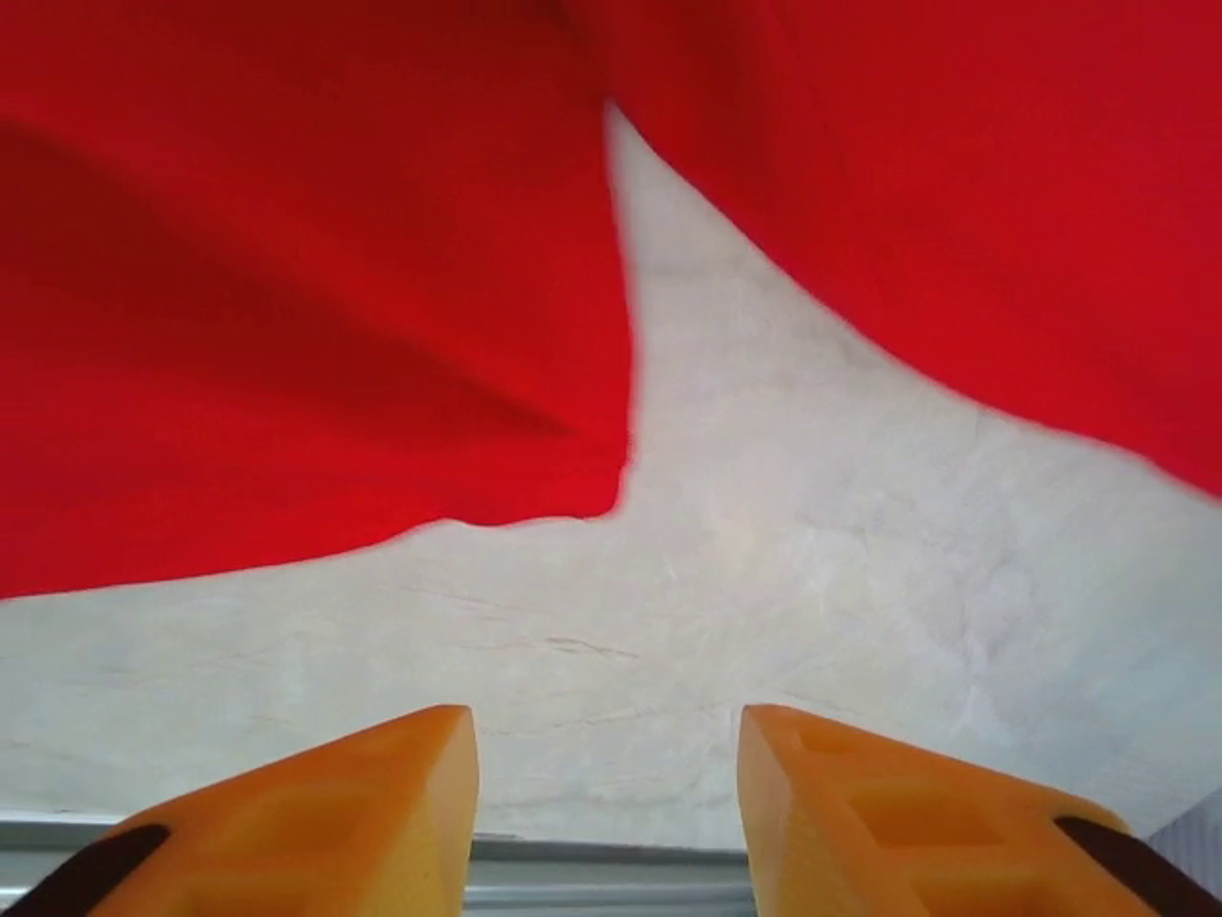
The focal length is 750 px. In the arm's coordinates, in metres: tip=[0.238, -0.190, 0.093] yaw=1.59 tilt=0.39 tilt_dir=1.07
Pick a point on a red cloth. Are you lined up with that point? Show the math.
Red cloth: pixel (316, 316)
Going straight down, the gripper lands at: (472, 417)
Offset right in the image: about -0.024 m
Offset up in the image: about 0.026 m
Image right, in the arm's axes = (cos(yaw), sin(yaw)) = (cos(1.59), sin(1.59)) = (-0.019, 1.000)
Image up, in the arm's axes = (-sin(yaw), cos(yaw)) = (-1.000, -0.019)
Move = offset right * image right + offset up * image up = -0.024 * (-0.019, 1.000) + 0.026 * (-1.000, -0.019) = (-0.026, -0.024) m
Goal = tip + move = (0.238, -0.190) + (-0.026, -0.024) = (0.212, -0.214) m
Length of the move = sqrt((-0.026)^2 + (-0.024)^2) = 0.035 m
Lined up (within 0.02 m)? 0.035 >= 0.02, so no
